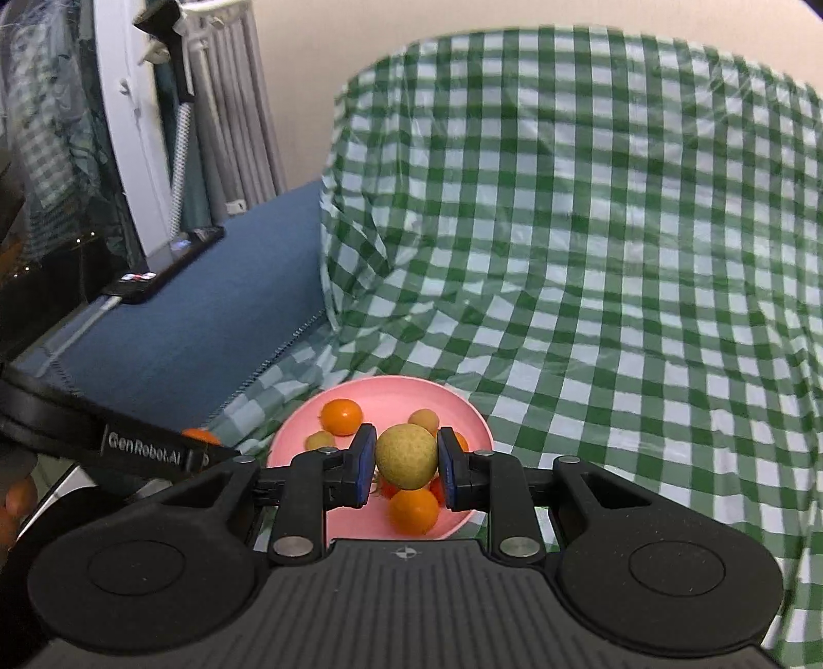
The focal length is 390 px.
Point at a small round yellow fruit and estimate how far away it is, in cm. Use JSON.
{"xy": [321, 435], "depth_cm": 34.2}
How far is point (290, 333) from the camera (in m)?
0.455
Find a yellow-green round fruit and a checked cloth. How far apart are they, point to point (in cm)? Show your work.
Yellow-green round fruit: pixel (407, 449), depth ≈ 12.7 cm
Checked cloth: pixel (575, 228), depth ≈ 54.3 cm
Gap across the image ≈ 34.1 cm
Depth gap = 54.3 - 12.7 = 41.6 cm
Distance = sqrt(gap across the image^2 + depth gap^2) = sqrt(34.1^2 + 41.6^2) = 53.8 cm
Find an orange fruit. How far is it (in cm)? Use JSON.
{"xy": [412, 509], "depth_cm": 26.5}
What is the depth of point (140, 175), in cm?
81.8
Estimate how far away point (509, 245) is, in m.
0.579
